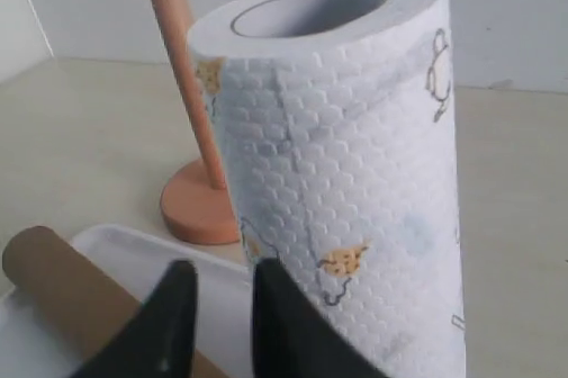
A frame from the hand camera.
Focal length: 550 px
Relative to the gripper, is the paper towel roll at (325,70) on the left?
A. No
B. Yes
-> A.
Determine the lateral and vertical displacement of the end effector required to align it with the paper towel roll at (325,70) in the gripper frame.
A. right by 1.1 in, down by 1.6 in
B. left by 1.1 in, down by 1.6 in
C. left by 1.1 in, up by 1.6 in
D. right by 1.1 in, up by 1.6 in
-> D.
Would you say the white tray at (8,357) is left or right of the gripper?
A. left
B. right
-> A.
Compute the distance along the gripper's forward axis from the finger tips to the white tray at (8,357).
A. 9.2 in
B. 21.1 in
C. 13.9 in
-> A.
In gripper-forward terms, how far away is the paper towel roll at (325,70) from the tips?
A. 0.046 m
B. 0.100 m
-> A.
